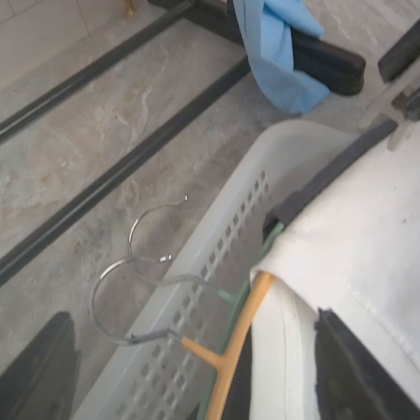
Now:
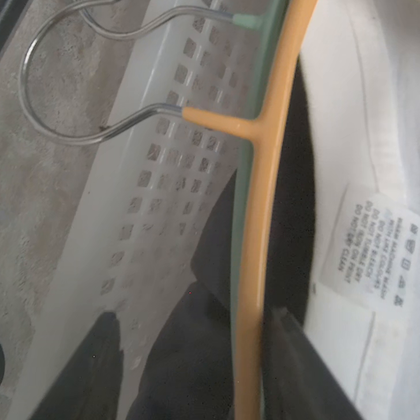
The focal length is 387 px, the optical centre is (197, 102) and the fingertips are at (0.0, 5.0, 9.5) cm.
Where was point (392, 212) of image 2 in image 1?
out of view
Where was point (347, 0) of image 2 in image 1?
[281, 300]
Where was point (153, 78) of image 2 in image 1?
[161, 315]
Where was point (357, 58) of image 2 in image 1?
[283, 337]
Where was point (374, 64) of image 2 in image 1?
[292, 344]
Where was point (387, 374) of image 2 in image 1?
out of view
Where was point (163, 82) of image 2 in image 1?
[166, 320]
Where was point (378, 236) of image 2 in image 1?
out of view
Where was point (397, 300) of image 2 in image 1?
out of view
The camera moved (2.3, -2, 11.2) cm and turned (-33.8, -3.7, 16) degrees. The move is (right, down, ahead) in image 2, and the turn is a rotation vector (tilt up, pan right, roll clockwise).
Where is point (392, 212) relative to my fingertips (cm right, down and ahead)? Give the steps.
In image 1: out of view, so can't triangulate
Estimated depth ≈ 10.4 cm
Right of the camera ≈ 5.3 cm
Down from the camera ≈ 2.7 cm
From the fingertips = (right, down, depth) - fingertips = (5.3, 2.7, 10.4) - (0.0, 5.0, 9.5) = (5.3, -2.3, 0.9) cm
Between the fingers? no
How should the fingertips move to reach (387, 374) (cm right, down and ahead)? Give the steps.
In image 1: out of view, so can't triangulate
Estimated depth ≈ 9.4 cm
Right of the camera ≈ 4.7 cm
Down from the camera ≈ 6.2 cm
From the fingertips = (right, down, depth) - fingertips = (4.7, 6.2, 9.4) - (0.0, 5.0, 9.5) = (4.7, 1.2, -0.1) cm
Between the fingers? maybe
